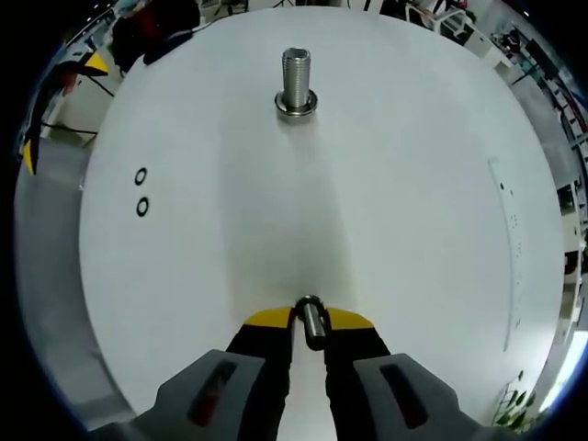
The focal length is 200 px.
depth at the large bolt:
11 centimeters
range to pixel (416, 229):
14 centimeters
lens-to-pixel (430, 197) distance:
15 centimeters
